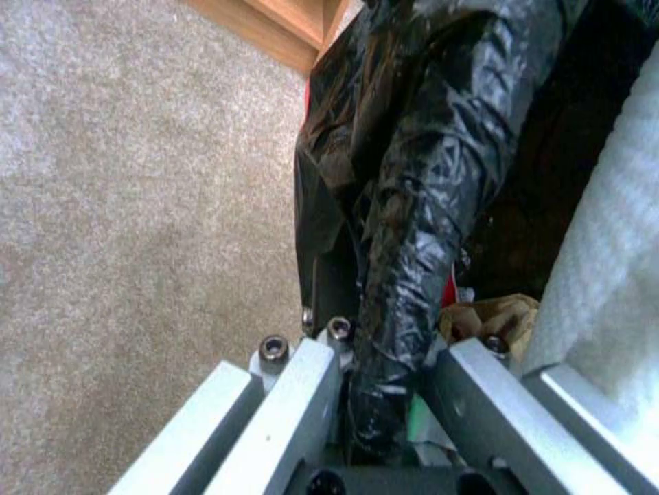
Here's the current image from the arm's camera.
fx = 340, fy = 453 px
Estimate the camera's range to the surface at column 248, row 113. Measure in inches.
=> 21.0
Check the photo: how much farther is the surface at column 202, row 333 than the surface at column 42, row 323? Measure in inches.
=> 2.8
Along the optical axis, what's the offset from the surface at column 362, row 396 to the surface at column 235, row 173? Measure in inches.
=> 15.5
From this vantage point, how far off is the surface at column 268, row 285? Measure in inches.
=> 17.2
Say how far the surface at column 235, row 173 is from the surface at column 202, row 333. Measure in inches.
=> 7.3
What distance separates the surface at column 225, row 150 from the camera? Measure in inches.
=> 19.1
